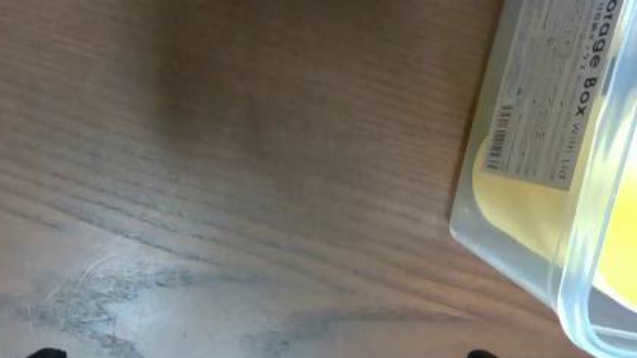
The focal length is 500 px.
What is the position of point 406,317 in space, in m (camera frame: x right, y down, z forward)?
(0.042, 0.068, 0.246)

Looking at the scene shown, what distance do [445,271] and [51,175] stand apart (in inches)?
7.37

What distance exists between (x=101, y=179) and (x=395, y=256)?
5.49 inches

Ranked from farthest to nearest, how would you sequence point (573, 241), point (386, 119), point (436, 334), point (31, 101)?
point (436, 334)
point (386, 119)
point (31, 101)
point (573, 241)

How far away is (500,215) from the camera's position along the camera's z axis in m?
0.21

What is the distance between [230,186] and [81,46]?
85 millimetres

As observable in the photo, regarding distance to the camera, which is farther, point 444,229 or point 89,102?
point 444,229

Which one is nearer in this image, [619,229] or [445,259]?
[619,229]

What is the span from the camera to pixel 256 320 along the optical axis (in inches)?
9.08

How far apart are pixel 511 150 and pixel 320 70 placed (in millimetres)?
84

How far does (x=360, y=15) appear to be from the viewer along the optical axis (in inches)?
8.77

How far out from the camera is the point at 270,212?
22.5cm

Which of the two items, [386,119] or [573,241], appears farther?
[386,119]

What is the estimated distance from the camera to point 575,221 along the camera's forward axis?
151 mm

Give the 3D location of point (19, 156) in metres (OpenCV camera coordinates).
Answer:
(-0.127, -0.010, 0.199)

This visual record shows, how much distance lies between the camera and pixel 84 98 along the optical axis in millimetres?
202

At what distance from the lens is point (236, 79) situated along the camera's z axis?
215 millimetres

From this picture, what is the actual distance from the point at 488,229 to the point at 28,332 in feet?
0.68

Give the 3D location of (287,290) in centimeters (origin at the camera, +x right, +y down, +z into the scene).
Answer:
(-1.5, 5.2, 23.2)

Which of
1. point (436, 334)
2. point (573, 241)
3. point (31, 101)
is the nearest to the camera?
point (573, 241)

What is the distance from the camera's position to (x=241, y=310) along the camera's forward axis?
9.00 inches

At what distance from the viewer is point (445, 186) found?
242mm

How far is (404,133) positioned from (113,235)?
0.455 ft
